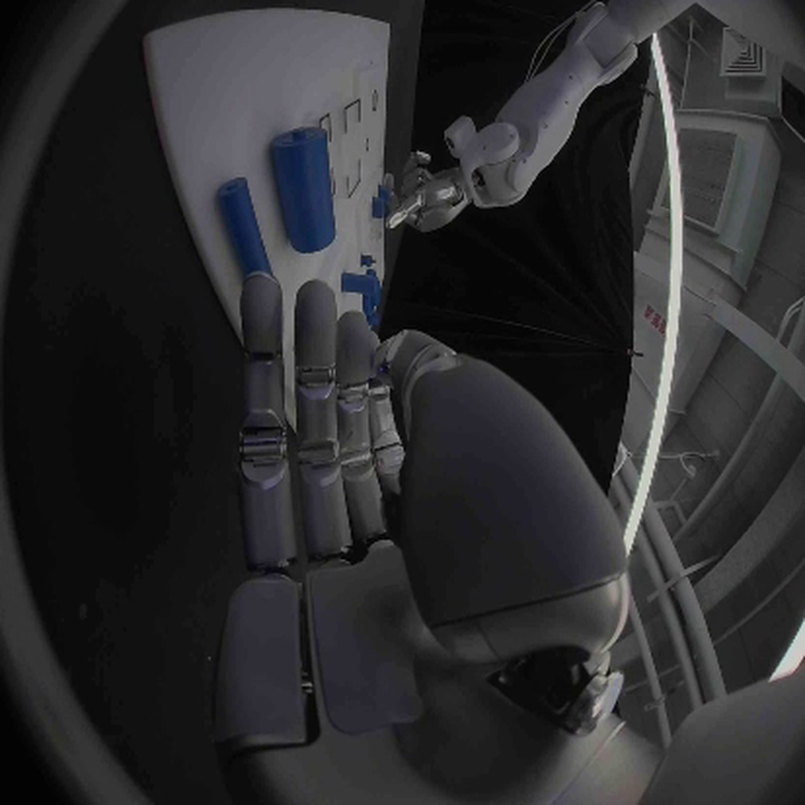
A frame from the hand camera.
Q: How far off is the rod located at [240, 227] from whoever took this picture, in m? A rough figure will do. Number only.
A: 0.09
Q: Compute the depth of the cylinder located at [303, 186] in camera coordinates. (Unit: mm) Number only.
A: 124
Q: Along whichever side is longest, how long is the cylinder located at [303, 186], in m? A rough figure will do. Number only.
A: 0.06
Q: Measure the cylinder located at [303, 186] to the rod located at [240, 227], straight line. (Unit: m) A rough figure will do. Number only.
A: 0.05
